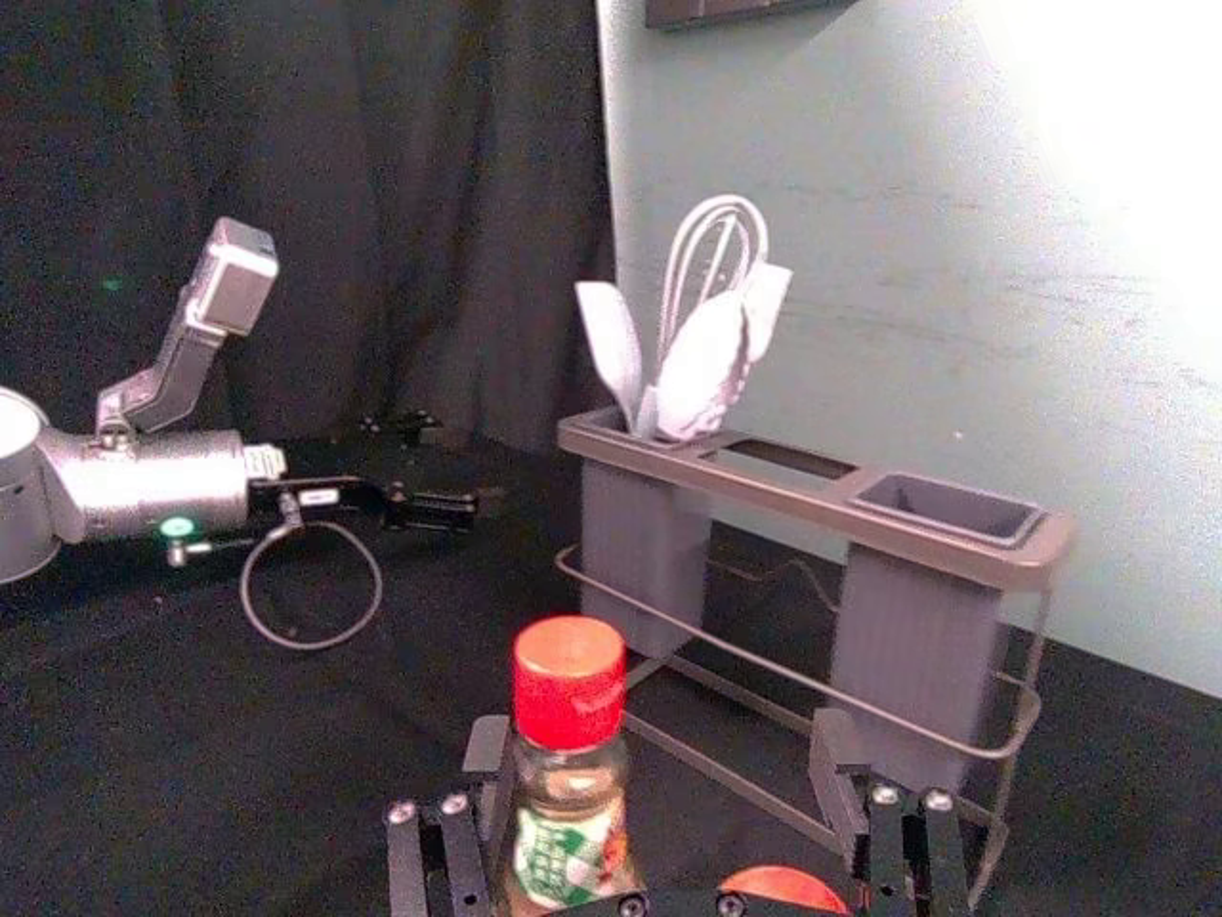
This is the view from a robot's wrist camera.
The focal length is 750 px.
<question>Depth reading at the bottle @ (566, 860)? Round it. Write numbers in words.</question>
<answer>Twenty centimetres.</answer>
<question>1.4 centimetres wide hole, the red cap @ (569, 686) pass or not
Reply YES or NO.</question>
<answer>NO.</answer>
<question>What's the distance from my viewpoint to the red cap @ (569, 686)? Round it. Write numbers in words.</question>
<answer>Nineteen centimetres.</answer>
